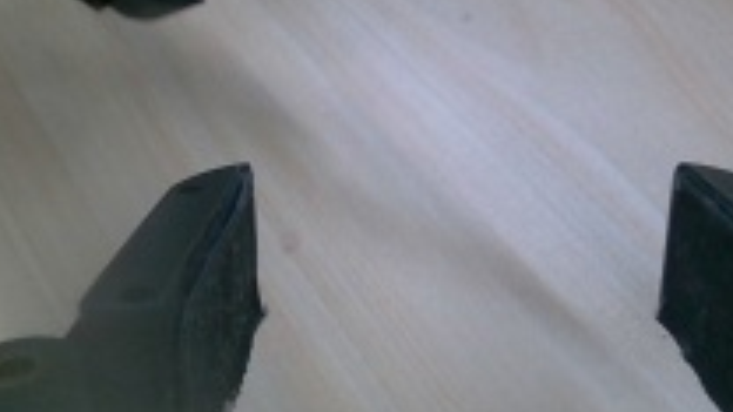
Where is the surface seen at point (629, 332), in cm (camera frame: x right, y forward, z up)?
(6.4, 18.6, -3.1)

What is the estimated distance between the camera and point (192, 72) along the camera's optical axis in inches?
9.78

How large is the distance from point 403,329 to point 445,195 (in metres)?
0.038

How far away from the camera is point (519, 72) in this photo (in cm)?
21.7

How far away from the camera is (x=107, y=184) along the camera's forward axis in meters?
0.241

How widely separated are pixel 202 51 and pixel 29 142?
0.213 feet

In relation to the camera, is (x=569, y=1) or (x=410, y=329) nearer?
(x=410, y=329)

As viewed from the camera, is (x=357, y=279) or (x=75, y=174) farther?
(x=75, y=174)

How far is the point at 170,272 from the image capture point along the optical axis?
7.6 cm

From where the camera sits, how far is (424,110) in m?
0.221

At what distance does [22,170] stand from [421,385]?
14.9 cm

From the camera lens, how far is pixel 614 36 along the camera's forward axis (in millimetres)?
214

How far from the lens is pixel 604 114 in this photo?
8.13 inches

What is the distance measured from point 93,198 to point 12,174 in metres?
0.034

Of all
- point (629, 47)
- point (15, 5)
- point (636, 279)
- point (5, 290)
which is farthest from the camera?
point (15, 5)

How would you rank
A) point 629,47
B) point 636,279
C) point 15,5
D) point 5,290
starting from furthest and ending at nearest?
point 15,5, point 5,290, point 629,47, point 636,279

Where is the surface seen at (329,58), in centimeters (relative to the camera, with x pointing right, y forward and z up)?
(-1.1, 23.6, 4.6)

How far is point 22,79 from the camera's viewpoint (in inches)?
10.50

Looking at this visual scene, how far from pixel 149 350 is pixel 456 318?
136 mm

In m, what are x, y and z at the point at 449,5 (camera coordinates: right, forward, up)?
(0.026, 0.231, 0.062)

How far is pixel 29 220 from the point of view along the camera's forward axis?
0.800 feet

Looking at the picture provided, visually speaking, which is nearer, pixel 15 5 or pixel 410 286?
pixel 410 286

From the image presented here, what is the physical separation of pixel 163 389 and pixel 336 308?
0.137 m
